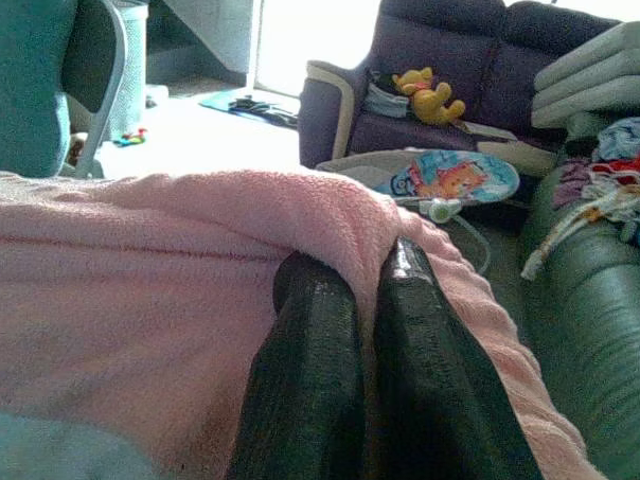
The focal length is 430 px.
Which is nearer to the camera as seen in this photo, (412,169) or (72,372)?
(72,372)

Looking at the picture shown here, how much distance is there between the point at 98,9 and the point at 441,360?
0.83 metres

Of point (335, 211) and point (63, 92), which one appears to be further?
point (63, 92)

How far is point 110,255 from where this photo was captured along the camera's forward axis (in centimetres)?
10.3

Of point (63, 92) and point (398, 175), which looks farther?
point (398, 175)

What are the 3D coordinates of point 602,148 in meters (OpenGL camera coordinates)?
(0.741, 0.239, -1.111)

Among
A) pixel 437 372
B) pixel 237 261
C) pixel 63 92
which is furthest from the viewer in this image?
pixel 63 92

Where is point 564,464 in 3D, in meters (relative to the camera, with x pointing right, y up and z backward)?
(0.045, -0.041, -0.079)

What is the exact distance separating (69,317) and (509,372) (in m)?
0.10

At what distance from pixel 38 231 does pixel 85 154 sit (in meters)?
0.68

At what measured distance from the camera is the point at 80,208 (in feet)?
0.36

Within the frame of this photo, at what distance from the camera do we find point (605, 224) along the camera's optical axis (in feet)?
3.09

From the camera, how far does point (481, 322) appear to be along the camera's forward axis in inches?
4.49

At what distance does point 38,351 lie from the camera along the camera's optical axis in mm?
93

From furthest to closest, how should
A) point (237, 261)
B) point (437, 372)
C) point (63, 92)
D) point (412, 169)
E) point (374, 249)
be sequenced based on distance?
point (412, 169)
point (63, 92)
point (237, 261)
point (374, 249)
point (437, 372)

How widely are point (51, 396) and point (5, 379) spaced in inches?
0.44

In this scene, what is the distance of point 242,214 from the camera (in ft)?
0.32

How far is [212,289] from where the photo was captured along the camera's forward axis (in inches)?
3.92

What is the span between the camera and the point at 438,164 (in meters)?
1.36

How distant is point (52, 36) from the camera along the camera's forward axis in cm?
67.8

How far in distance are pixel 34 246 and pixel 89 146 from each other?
2.232 feet

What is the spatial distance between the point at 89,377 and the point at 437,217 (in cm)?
110.0

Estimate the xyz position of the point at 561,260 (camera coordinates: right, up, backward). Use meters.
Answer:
(0.550, -0.046, -0.973)
